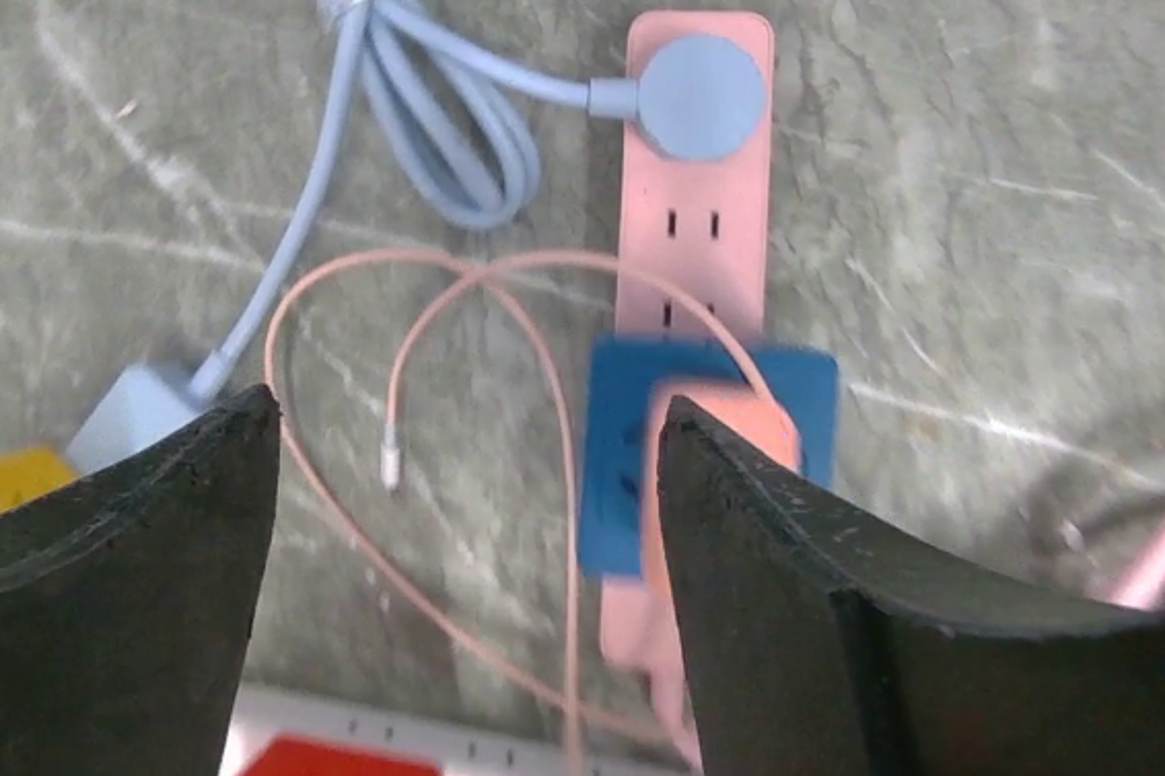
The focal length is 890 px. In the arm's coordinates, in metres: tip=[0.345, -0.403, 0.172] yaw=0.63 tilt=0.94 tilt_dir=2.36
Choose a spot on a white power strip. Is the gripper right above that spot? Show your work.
White power strip: pixel (280, 711)
Where the gripper would land: (586, 375)
Error right in the picture ≈ -0.111 m
Error up in the picture ≈ -0.126 m
Picture right, in the arm's axes = (cos(yaw), sin(yaw)) = (cos(0.63), sin(0.63)) = (0.808, 0.589)
Picture up, in the arm's axes = (-sin(yaw), cos(yaw)) = (-0.589, 0.808)
Move = error right * picture right + error up * picture up = -0.111 * (0.808, 0.589) + (-0.126) * (-0.589, 0.808) = (-0.015, -0.167) m
Target = tip + move = (0.345, -0.403) + (-0.015, -0.167) = (0.330, -0.570) m
Length of the move = sqrt((-0.015)^2 + (-0.167)^2) = 0.168 m
Lined up (within 0.02 m)? 0.168 >= 0.02, so no
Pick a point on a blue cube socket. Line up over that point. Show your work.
Blue cube socket: pixel (639, 363)
Where the gripper would land: (586, 375)
Error right in the picture ≈ 0.021 m
Error up in the picture ≈ 0.005 m
Picture right, in the arm's axes = (cos(yaw), sin(yaw)) = (cos(0.63), sin(0.63)) = (0.808, 0.589)
Picture up, in the arm's axes = (-sin(yaw), cos(yaw)) = (-0.589, 0.808)
Move = error right * picture right + error up * picture up = 0.021 * (0.808, 0.589) + 0.005 * (-0.589, 0.808) = (0.014, 0.016) m
Target = tip + move = (0.345, -0.403) + (0.014, 0.016) = (0.359, -0.387) m
Length of the move = sqrt(0.014^2 + 0.016^2) = 0.021 m
Lined up already (within 0.02 m)? 0.021 >= 0.02, so no
